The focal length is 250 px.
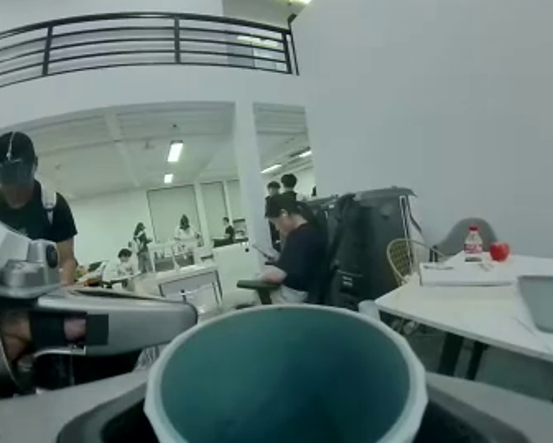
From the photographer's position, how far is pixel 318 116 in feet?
9.806

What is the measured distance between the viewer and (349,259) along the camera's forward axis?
173.7cm

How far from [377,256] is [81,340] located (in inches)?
65.61

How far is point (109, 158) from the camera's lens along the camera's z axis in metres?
4.009

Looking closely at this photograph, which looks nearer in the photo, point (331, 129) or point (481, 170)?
point (481, 170)

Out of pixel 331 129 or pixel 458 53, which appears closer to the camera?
pixel 458 53

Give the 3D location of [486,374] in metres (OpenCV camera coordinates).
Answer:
(1.233, 0.860, 1.009)

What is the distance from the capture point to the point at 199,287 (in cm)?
275.2

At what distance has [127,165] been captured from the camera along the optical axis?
14.936ft

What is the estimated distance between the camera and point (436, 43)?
1555mm

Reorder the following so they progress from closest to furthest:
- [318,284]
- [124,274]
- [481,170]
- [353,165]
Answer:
[318,284] → [481,170] → [353,165] → [124,274]

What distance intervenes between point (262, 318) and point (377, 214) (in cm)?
163.3

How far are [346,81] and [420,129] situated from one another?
1.073m

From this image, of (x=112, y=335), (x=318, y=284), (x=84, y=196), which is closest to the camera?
(x=112, y=335)

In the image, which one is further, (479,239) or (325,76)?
(325,76)

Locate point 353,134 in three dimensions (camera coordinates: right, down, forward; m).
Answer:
(0.800, -0.936, 2.535)

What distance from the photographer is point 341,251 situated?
1802 millimetres

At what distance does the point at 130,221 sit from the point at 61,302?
6122 millimetres

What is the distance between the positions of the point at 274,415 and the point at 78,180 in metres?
6.243

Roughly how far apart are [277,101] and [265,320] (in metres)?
3.335

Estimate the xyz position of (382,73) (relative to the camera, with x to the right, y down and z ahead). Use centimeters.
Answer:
(96.8, -140.5, 207.6)

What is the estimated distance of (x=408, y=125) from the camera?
1.944 m

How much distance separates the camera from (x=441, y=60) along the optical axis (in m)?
1.560
